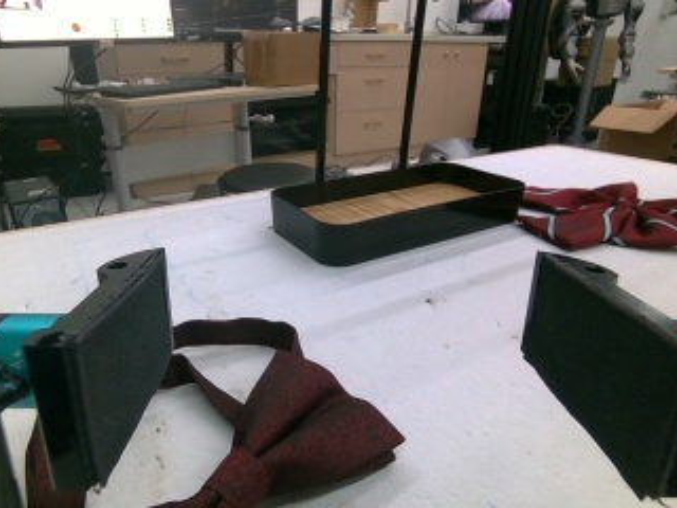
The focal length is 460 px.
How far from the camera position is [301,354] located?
0.202 metres

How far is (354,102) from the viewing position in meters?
2.876

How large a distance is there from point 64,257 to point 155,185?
2.295 m

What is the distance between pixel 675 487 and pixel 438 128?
339.0 centimetres

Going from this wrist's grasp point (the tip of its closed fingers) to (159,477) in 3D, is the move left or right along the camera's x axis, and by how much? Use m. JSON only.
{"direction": "left", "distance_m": 0.063}

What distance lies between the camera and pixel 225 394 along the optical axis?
0.608 ft

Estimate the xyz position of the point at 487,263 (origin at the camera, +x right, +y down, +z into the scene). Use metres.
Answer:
(0.100, 0.007, 0.319)

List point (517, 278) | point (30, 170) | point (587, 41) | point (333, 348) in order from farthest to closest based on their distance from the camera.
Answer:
point (587, 41) > point (30, 170) > point (517, 278) > point (333, 348)

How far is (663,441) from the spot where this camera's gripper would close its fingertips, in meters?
0.067

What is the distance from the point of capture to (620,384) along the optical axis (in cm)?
7.3

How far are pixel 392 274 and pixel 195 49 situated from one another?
242.7cm

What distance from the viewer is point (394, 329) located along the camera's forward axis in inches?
9.53

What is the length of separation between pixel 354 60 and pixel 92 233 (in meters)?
2.689

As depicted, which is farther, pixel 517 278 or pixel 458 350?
pixel 517 278

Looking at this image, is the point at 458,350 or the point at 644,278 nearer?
the point at 458,350

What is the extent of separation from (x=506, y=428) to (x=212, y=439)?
0.371 ft

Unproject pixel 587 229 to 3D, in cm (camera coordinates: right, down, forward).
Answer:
(18.2, -1.8, 35.1)

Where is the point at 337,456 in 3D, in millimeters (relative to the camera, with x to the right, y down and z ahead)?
(-1, 65, 148)

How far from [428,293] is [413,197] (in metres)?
0.156

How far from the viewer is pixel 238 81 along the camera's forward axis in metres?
1.663

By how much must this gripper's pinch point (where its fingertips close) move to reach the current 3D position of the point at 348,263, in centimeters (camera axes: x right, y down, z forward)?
(0.5, -0.1, 19.5)

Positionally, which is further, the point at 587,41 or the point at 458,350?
the point at 587,41

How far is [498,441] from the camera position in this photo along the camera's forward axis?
0.578 feet

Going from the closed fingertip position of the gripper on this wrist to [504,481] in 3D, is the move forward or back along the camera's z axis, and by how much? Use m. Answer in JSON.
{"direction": "forward", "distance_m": 0.046}

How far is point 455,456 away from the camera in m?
0.168

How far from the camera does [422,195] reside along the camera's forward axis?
42.4 cm

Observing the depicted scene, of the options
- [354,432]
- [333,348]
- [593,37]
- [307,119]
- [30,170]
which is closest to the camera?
[354,432]
